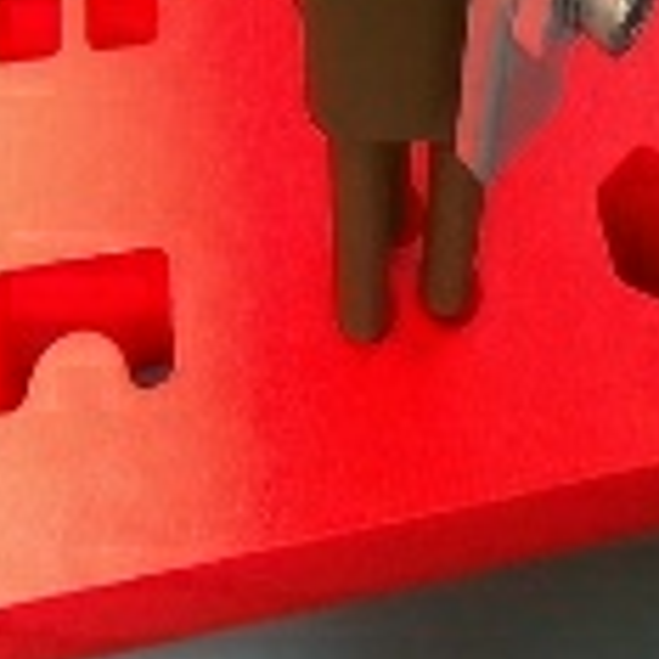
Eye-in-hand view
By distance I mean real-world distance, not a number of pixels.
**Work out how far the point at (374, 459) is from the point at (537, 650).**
~71 millimetres

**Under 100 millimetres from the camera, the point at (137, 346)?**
No

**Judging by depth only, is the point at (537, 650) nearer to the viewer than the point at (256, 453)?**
No

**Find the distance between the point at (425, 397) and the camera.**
~198 millimetres

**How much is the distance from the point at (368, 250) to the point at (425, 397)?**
~33 millimetres

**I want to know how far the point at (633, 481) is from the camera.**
~204 millimetres

